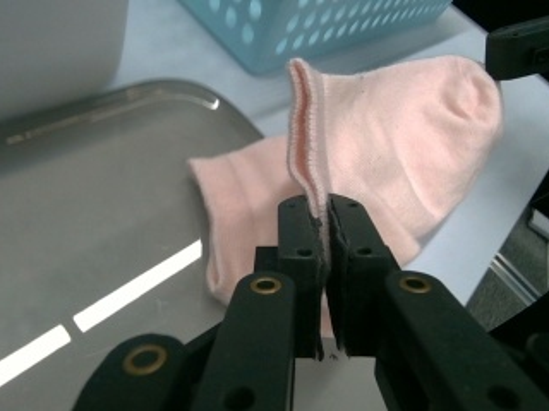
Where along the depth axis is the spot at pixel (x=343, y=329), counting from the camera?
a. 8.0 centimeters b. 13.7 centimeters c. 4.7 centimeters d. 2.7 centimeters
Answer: a. 8.0 centimeters
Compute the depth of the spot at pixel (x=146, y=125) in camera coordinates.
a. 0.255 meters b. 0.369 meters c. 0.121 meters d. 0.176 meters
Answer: d. 0.176 meters
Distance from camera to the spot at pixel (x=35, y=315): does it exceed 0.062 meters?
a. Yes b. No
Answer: a. Yes
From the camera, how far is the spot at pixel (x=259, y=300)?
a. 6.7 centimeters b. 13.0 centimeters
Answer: a. 6.7 centimeters
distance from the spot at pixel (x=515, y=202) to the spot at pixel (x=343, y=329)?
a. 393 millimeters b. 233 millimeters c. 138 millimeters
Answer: b. 233 millimeters
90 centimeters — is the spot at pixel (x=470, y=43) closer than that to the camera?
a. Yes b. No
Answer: a. Yes
